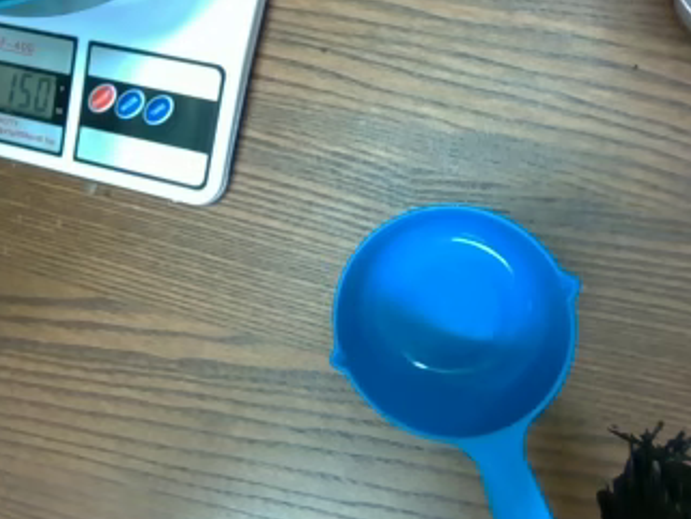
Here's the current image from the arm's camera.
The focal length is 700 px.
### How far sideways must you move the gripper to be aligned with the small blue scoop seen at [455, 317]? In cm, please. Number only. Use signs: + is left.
-7.0

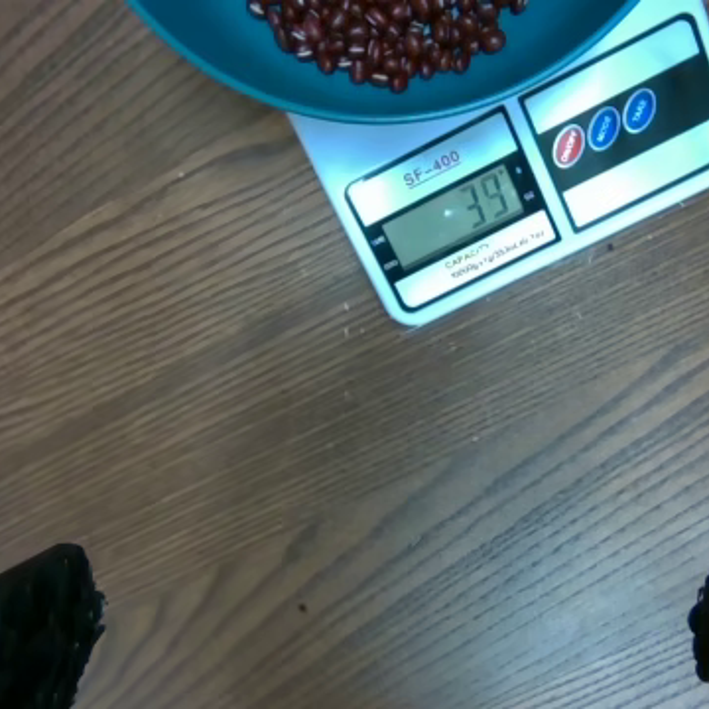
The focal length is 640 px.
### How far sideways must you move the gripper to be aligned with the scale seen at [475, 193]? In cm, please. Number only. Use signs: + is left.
-2.5

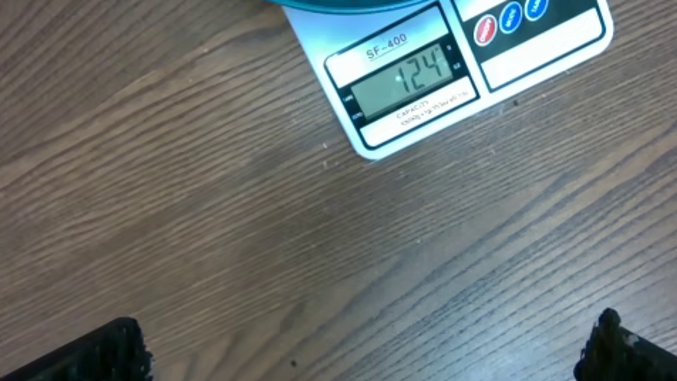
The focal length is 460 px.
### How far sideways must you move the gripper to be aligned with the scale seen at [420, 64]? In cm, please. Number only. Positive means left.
-2.5

